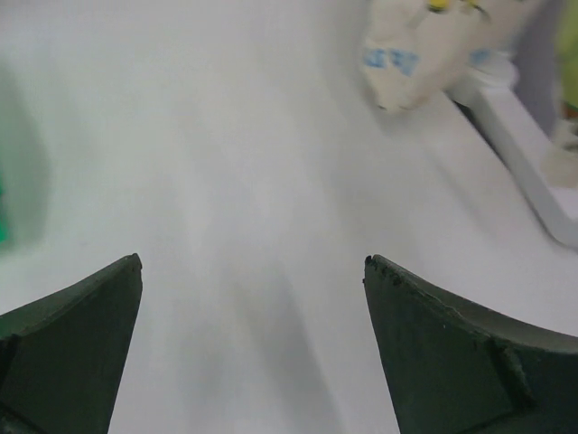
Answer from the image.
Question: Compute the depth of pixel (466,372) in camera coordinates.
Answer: approximately 8.1 centimeters

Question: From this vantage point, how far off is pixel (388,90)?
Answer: approximately 27.7 centimeters

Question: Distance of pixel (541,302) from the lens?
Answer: approximately 27.2 centimeters

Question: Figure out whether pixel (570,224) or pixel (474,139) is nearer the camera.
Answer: pixel (570,224)

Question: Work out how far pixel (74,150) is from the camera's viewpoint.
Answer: approximately 28.3 centimeters

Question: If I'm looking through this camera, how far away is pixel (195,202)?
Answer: approximately 27.4 centimeters

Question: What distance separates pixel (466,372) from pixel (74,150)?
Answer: approximately 29.5 centimeters

